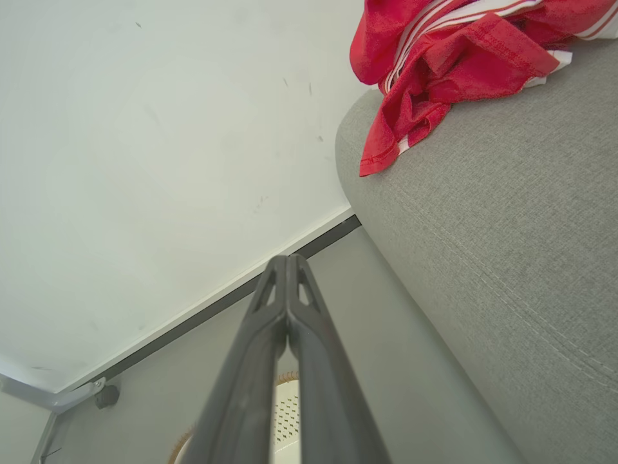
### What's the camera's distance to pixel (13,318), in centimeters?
73.2 cm.

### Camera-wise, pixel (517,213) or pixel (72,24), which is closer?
Pixel (517,213).

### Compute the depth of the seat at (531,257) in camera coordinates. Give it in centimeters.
19.7 cm.

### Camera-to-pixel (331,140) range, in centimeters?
66.0 cm.

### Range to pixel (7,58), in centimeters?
48.3 cm.

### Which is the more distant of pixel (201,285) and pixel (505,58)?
Pixel (201,285).

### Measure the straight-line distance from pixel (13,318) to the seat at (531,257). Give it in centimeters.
105.8 cm.

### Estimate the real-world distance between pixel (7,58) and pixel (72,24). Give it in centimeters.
12.4 cm.

